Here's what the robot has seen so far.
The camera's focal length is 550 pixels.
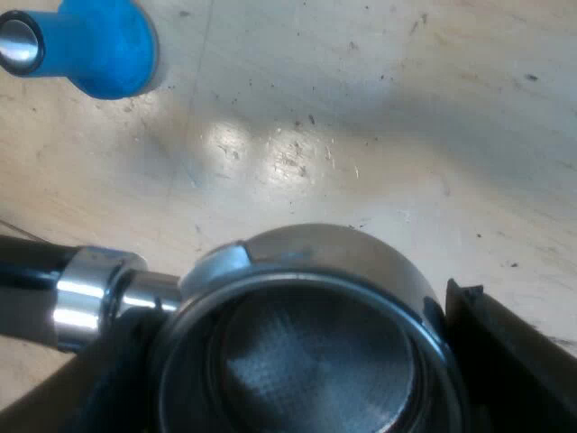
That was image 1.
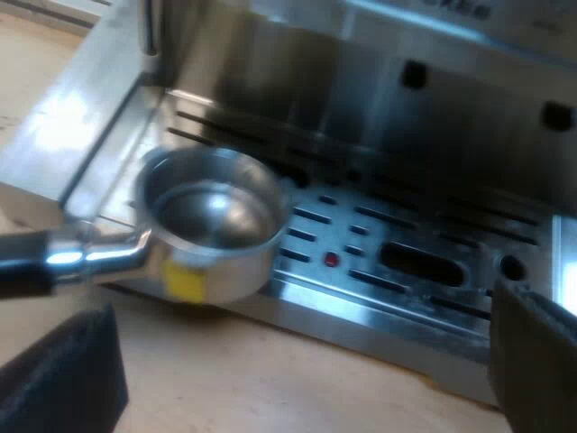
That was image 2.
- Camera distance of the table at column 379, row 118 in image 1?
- It's 25.4 centimeters away.
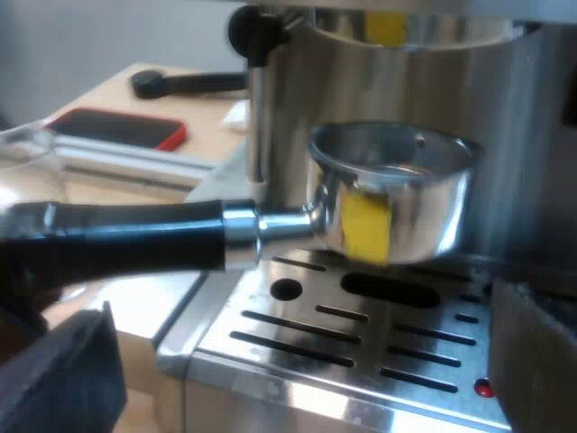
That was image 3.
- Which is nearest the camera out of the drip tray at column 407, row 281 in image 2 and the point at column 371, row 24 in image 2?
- The point at column 371, row 24 in image 2.
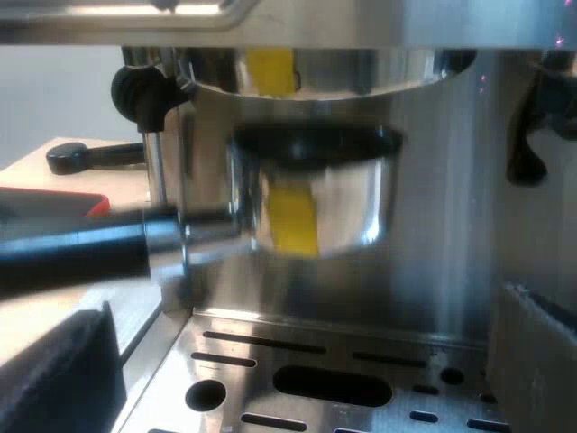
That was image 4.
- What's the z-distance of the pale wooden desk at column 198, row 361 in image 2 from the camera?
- Looks like 34.6 centimeters.
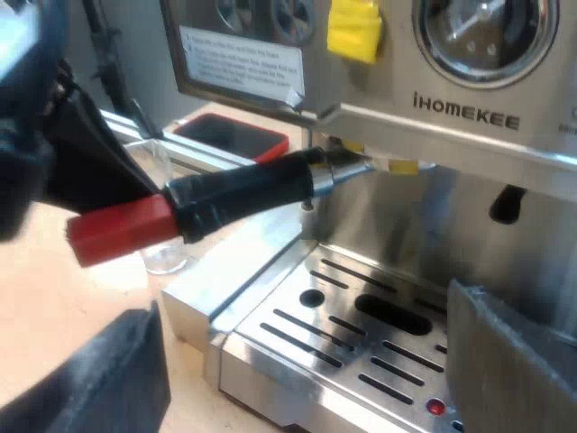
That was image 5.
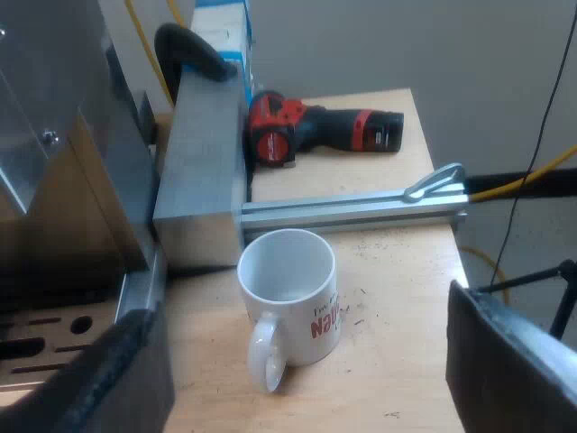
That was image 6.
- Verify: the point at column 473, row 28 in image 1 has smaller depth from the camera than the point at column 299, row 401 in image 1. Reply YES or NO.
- NO
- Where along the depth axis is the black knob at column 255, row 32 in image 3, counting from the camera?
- About 28.2 centimeters from the camera.
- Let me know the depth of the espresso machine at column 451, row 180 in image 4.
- Approximately 24.1 centimeters.
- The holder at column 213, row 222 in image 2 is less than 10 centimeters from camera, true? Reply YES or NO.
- NO
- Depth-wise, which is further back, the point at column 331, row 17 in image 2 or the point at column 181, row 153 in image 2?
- That's the point at column 181, row 153 in image 2.
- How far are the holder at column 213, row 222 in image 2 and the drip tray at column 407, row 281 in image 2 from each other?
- roughly 12.1 centimeters
